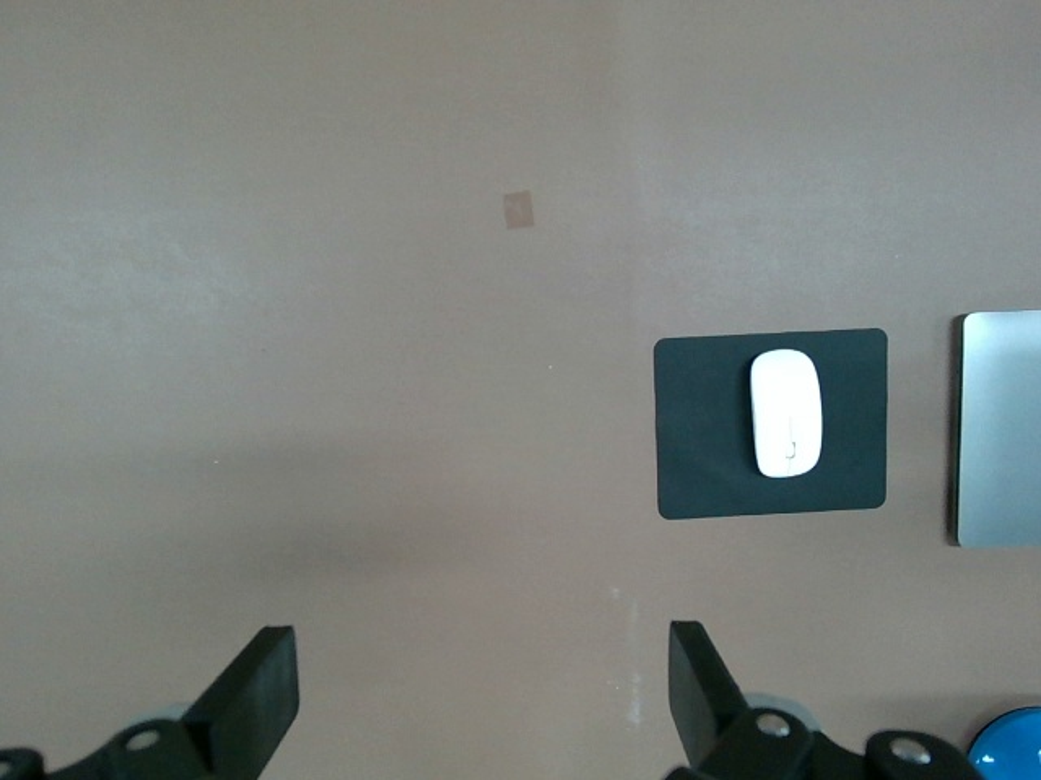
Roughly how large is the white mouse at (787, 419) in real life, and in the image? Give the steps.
True size: about 10.8 cm
Opposite edges: (782, 349), (791, 474)
Size in pixels = sqrt((791 - 782)^2 + (474 - 349)^2) = 125 px
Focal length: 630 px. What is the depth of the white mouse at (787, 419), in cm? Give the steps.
Distance = focal length * true size / size in pixels = 630 * 10.8 / 125 = 54.4 cm
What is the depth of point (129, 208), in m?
0.533
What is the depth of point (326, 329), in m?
0.545
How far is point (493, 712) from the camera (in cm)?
58.3
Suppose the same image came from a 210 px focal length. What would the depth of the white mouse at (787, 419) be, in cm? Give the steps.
Distance = focal length * true size / size in pixels = 210 * 10.8 / 125 = 18.1 cm
